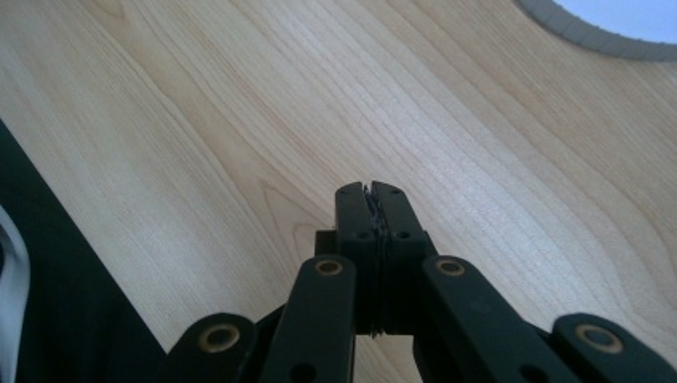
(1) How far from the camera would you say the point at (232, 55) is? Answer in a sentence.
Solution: From the viewpoint of this photo, the point at (232, 55) is 20.4 cm away.
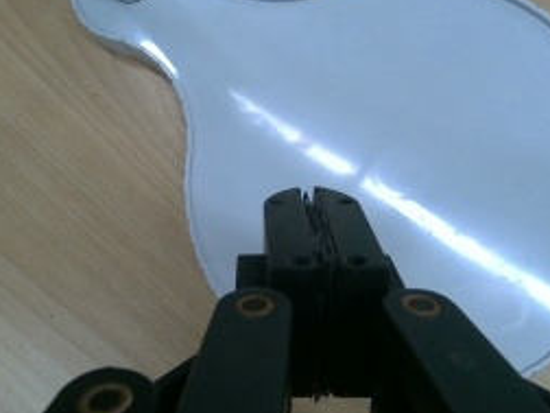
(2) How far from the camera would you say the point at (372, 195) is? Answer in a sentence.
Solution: From the viewpoint of this photo, the point at (372, 195) is 18.4 cm away.
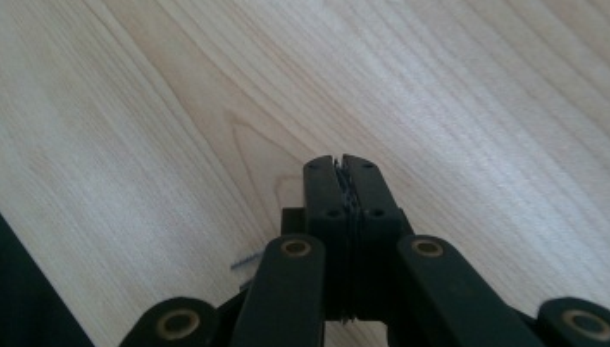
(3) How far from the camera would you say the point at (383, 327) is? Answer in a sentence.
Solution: From the viewpoint of this photo, the point at (383, 327) is 13.4 cm away.
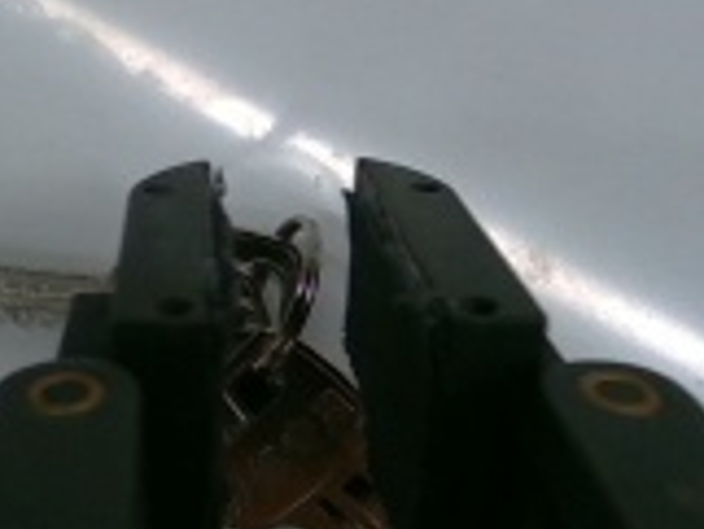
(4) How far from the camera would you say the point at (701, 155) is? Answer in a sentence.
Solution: From the viewpoint of this photo, the point at (701, 155) is 13.4 cm away.
